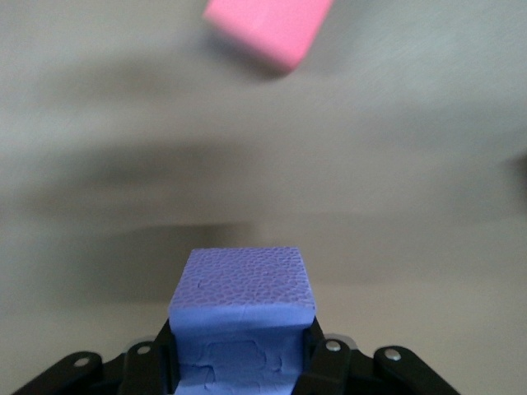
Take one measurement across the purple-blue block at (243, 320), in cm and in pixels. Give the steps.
Physical span ≈ 5.4 cm
Opposite edges: (170, 321), (312, 320)
Apparent span = √((312 - 170)² + (321 - 320)²) = 142 px
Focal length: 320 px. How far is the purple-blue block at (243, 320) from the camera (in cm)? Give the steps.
Depth = focal length · physical span / apparent span = 320 · 5.4 / 142 = 12.2 cm
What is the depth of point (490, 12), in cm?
22.4
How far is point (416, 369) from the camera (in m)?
0.100
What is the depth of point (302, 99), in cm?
24.2
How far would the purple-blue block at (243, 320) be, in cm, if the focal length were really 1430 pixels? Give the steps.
Depth = focal length · physical span / apparent span = 1430 · 5.4 / 142 = 54.4 cm
